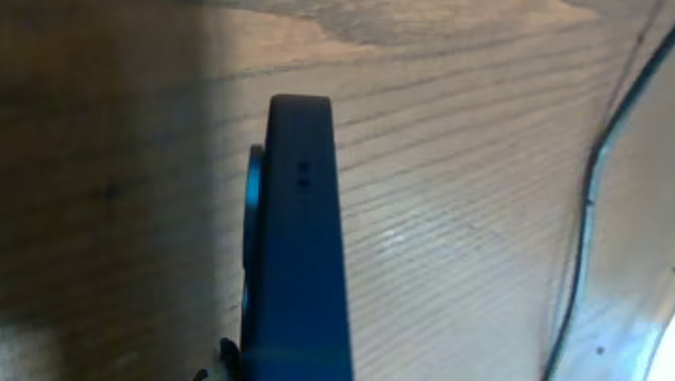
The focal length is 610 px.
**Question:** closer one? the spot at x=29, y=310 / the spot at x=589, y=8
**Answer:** The spot at x=29, y=310 is closer.

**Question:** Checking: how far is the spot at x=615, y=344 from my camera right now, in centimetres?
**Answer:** Looks like 38.5 centimetres.

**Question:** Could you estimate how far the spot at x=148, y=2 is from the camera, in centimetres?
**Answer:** Maybe 8.9 centimetres.

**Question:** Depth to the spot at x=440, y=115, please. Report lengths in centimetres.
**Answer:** I'd estimate 15.6 centimetres.

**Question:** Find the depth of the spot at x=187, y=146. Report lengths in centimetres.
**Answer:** Close to 10.4 centimetres.

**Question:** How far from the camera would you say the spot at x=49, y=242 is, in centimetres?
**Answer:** It's 9.2 centimetres away.

